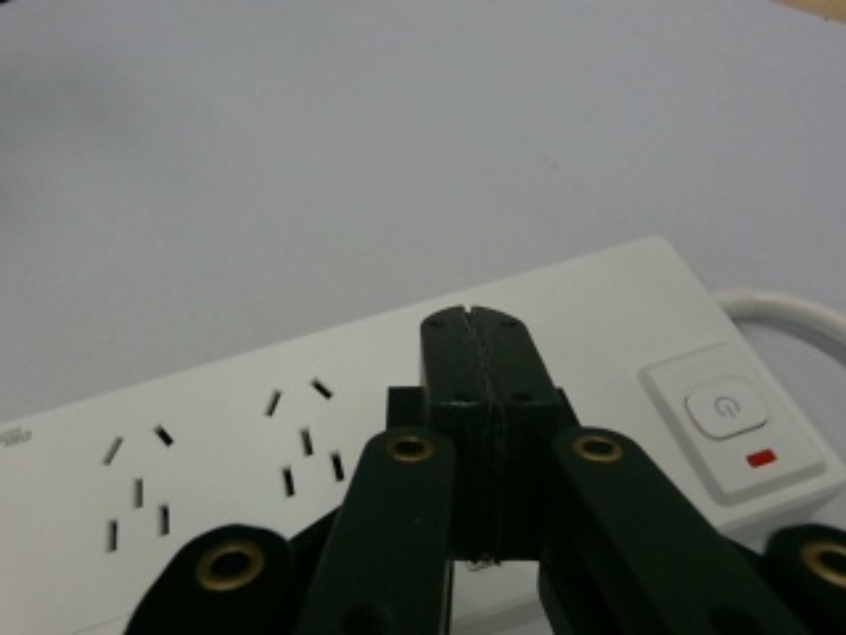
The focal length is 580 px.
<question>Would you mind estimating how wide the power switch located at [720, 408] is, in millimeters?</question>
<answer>18 millimeters.</answer>
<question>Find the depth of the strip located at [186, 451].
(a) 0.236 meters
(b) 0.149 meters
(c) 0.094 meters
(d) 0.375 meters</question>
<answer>b</answer>
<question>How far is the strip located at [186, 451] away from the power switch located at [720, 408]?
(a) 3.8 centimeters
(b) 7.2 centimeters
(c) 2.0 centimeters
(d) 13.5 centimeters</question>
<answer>d</answer>
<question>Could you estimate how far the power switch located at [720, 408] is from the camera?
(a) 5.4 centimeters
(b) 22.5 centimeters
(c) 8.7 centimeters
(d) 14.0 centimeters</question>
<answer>d</answer>
